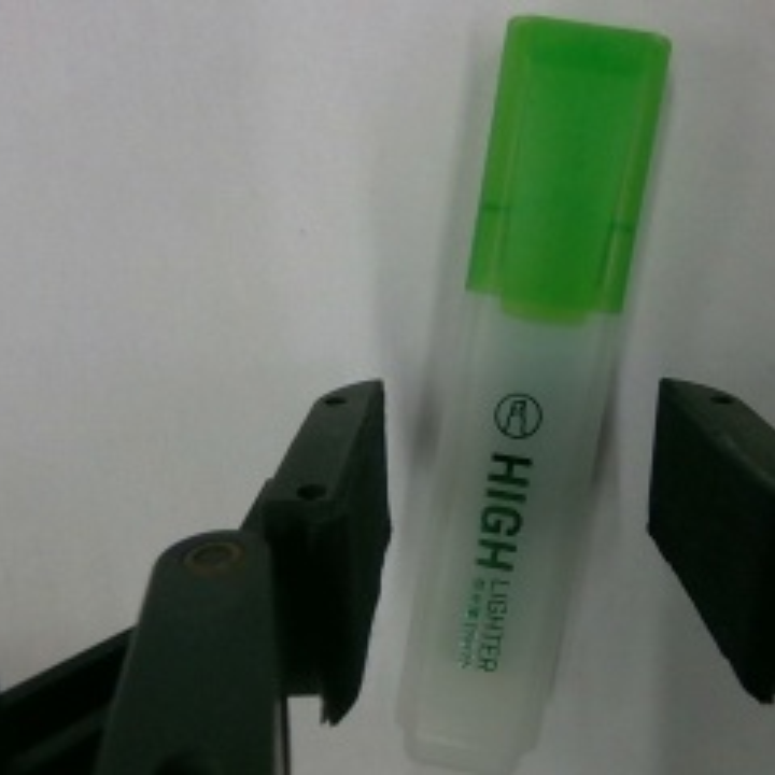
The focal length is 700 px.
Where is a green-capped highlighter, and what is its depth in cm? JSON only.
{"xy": [582, 82], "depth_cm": 10.1}
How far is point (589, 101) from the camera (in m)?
0.10
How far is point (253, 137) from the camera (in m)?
0.12
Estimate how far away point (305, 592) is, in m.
0.07
